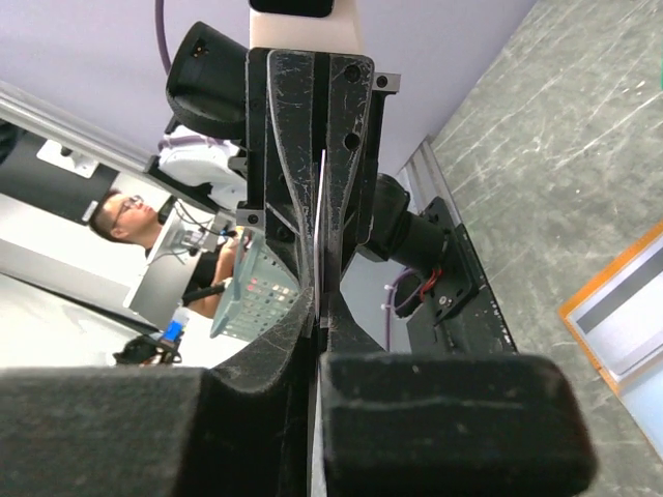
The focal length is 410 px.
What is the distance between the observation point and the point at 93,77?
0.641m

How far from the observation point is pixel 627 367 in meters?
0.250

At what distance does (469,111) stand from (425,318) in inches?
13.43

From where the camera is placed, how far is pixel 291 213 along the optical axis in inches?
8.15

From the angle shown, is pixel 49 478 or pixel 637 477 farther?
pixel 637 477

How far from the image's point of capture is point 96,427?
3.1 centimetres

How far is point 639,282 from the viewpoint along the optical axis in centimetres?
26.6

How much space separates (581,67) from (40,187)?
1.151m

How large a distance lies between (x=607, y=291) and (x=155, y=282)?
0.972m

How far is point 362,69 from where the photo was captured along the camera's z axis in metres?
0.191

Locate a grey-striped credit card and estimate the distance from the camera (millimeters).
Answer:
(632,311), 260 millimeters

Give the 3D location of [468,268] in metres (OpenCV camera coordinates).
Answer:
(0.142, 0.025, 0.445)

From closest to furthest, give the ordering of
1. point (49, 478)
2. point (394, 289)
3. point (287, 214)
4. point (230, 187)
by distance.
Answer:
1. point (49, 478)
2. point (287, 214)
3. point (230, 187)
4. point (394, 289)

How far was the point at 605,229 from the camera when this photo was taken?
0.315 m

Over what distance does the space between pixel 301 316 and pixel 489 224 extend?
1.279 feet

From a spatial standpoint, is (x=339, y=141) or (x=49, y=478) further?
(x=339, y=141)

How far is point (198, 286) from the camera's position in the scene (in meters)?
1.385

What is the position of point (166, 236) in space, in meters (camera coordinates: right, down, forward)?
(-0.417, -0.022, 0.979)
